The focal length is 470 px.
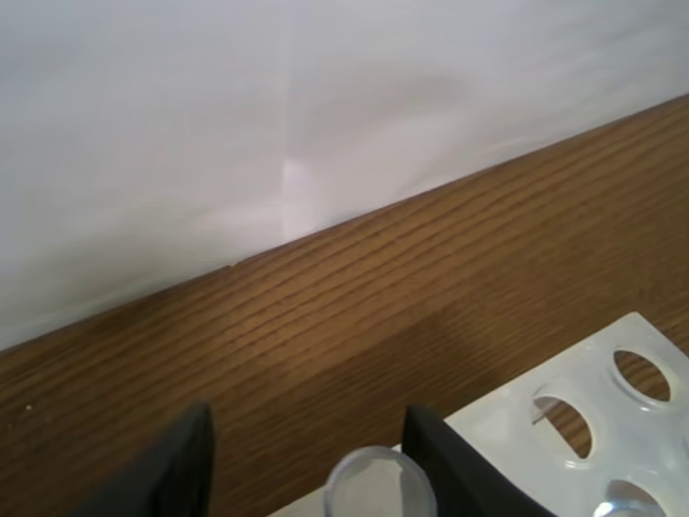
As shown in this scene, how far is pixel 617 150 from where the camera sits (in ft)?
1.161

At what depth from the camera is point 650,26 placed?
12.54 inches

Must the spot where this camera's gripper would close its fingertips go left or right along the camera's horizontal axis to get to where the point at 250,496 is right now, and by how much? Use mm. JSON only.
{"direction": "left", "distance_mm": 30}

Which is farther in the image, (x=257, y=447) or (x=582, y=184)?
(x=582, y=184)

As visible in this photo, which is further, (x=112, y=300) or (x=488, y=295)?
(x=488, y=295)

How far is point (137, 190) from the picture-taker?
0.642 feet

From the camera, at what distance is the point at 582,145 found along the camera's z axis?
355 millimetres

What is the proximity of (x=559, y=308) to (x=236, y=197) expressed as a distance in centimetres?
18.1

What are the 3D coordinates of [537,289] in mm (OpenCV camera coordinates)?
(106, 17, 267)

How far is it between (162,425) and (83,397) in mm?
42

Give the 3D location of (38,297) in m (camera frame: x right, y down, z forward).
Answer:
(-0.146, 0.019, 0.208)

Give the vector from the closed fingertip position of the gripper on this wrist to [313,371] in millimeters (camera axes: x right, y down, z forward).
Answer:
(-7, 18, 128)

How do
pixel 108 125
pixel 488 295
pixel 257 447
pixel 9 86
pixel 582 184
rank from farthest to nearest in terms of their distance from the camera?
pixel 582 184, pixel 488 295, pixel 257 447, pixel 108 125, pixel 9 86

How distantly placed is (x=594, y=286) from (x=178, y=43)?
0.244 m

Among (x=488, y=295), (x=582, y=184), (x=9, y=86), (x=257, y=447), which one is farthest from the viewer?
(x=582, y=184)

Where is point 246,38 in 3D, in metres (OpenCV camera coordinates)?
(-0.038, -0.085, 0.177)

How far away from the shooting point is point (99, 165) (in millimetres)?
179

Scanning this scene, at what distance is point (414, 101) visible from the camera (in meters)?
0.251

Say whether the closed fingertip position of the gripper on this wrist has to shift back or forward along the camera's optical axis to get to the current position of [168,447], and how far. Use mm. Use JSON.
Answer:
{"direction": "back", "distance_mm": 22}

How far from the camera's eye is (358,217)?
0.294m

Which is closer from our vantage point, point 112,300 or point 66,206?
point 66,206

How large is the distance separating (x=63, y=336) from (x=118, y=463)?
7.5cm

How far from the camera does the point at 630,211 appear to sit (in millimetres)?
312

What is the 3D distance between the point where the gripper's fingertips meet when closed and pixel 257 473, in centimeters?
11.4

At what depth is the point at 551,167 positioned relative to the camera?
0.338 meters

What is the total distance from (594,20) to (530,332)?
18.9 cm

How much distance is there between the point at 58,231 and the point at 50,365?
0.233ft
